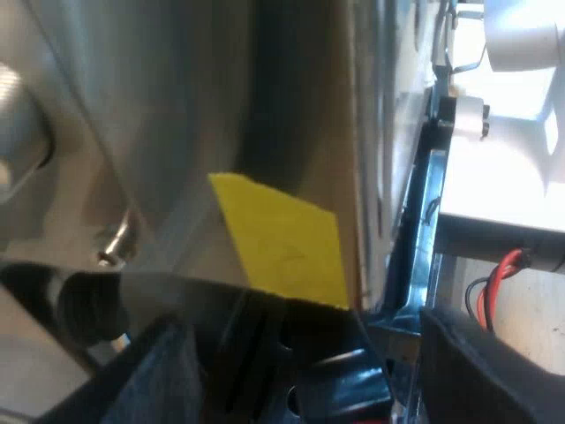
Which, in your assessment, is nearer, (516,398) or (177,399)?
(516,398)

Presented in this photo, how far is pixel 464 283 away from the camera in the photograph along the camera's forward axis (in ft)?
1.10

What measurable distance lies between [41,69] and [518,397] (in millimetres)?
95

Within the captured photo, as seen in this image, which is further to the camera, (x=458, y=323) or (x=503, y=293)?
(x=503, y=293)

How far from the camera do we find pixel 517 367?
8.7 centimetres

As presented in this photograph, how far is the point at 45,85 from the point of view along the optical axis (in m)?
0.10

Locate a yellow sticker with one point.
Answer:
[282,238]

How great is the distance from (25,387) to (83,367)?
0.242 ft

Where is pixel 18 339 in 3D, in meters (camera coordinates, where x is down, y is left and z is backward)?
(0.054, 0.127, -0.253)

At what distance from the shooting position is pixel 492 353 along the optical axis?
0.09m

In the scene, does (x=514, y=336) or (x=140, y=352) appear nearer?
(x=140, y=352)

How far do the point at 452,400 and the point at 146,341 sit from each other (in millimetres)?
58

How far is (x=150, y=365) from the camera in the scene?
92 millimetres

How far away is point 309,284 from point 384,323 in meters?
0.07

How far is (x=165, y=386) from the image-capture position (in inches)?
3.85

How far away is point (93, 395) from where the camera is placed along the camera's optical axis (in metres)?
0.08

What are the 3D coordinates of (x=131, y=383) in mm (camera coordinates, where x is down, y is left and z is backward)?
(25, 25, -86)

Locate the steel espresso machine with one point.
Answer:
(177, 106)

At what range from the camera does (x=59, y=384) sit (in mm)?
283
